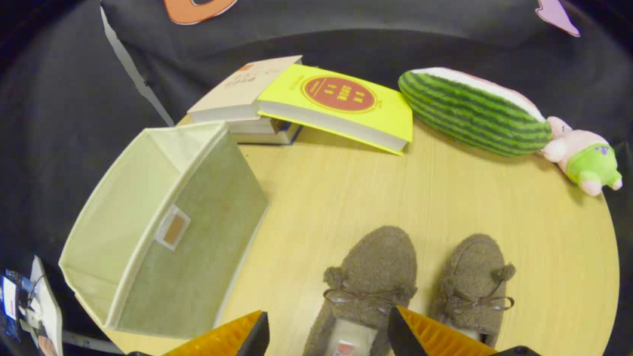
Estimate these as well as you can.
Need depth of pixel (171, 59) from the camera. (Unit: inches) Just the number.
25.6
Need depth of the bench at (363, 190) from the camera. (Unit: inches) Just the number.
12.0
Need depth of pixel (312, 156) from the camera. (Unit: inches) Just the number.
14.4
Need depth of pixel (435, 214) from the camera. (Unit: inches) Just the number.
10.4
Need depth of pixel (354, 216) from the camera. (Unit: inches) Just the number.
11.0
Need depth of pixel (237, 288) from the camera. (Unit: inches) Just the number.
9.2
